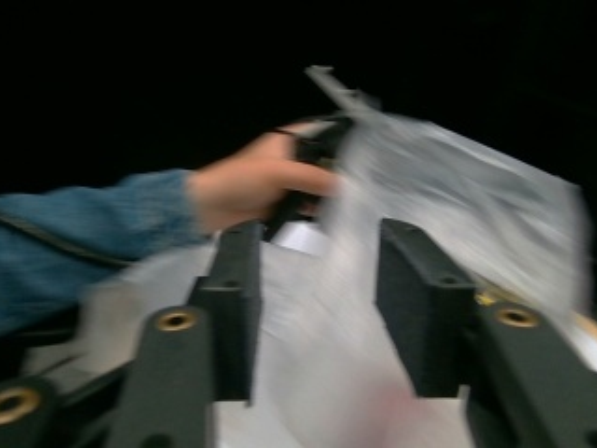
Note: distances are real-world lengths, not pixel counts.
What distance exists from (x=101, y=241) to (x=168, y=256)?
5.7 centimetres

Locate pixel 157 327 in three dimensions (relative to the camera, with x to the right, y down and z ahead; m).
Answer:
(-0.024, 0.018, 0.068)

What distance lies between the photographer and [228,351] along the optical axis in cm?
7.5

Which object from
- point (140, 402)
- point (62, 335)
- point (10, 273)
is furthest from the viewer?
point (62, 335)

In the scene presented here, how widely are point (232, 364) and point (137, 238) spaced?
0.291 m

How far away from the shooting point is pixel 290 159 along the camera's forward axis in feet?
1.120

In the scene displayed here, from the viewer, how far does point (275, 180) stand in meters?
0.331

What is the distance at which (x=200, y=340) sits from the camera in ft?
0.211

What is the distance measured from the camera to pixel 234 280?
79 mm

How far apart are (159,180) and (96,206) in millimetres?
56

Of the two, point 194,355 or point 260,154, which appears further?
point 260,154

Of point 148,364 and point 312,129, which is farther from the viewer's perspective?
point 312,129

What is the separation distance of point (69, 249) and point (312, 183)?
0.202m

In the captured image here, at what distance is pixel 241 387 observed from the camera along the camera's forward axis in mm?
77

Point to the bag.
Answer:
(452, 187)

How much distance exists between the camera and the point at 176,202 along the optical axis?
0.344m

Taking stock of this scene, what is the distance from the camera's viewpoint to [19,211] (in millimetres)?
311

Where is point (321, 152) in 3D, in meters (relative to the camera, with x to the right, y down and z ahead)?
(0.019, -0.061, 0.345)
